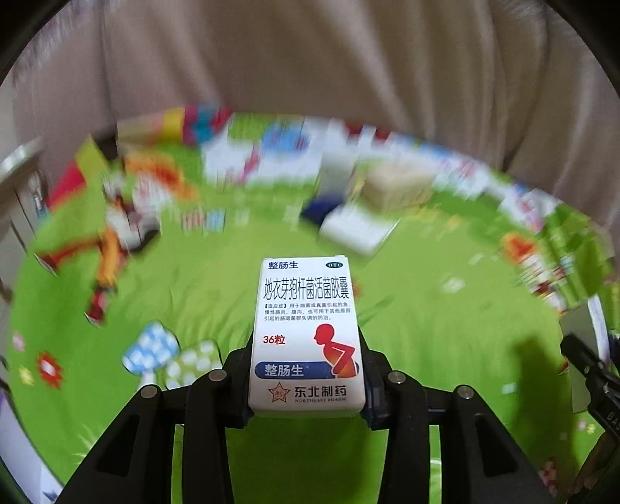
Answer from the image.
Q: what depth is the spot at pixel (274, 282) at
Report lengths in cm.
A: roughly 10.2 centimeters
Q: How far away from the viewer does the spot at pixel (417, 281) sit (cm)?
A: roughly 21.7 centimeters
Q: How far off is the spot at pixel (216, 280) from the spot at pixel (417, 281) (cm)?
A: roughly 19.2 centimeters
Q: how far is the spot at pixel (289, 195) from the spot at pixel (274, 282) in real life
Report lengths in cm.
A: roughly 24.6 centimeters
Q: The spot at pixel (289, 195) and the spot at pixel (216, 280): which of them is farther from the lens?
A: the spot at pixel (289, 195)
